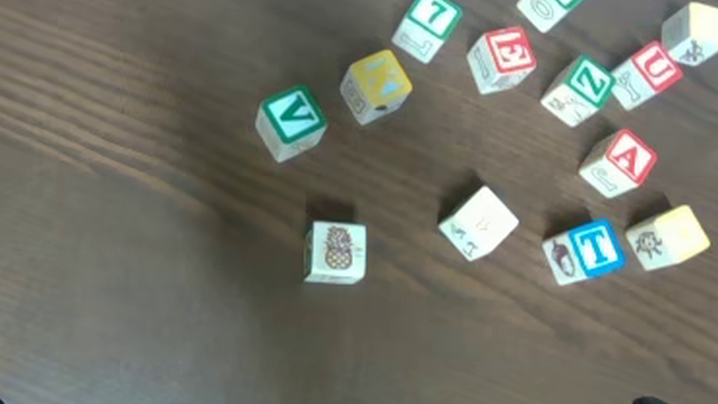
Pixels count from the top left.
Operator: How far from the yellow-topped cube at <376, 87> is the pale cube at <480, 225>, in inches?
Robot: 4.1 in.
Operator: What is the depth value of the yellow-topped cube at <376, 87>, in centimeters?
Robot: 38.2 cm.
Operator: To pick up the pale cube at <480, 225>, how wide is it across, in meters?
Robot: 0.038 m.
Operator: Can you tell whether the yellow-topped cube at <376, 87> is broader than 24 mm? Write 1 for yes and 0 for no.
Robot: 1
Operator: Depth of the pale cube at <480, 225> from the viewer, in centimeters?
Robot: 37.1 cm.
